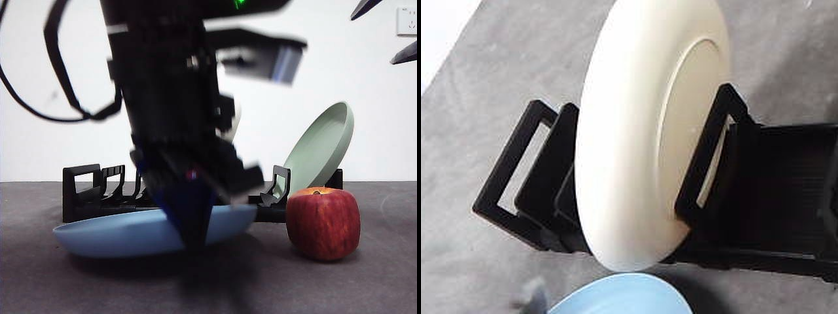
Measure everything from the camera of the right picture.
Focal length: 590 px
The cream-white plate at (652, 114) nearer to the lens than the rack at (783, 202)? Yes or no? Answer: Yes.
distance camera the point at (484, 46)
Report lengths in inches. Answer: Around 36.5 inches.
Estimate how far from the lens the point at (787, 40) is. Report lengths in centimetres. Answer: Around 51.4 centimetres.
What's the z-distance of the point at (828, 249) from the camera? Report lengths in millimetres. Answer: Around 345 millimetres.
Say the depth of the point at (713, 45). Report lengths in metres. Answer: Around 0.380 metres.
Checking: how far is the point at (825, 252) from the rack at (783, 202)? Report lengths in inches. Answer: Around 2.8 inches.
